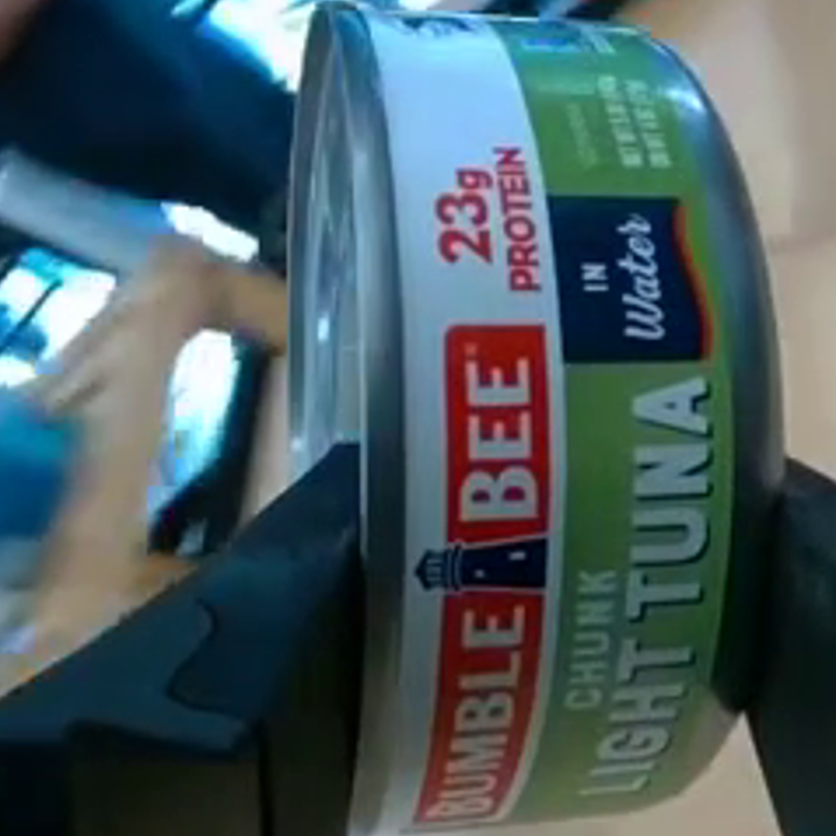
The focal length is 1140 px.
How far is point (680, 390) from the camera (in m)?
0.086
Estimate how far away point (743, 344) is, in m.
0.089
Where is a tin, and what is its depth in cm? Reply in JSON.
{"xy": [540, 452], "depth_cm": 8.3}
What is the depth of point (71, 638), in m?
0.301
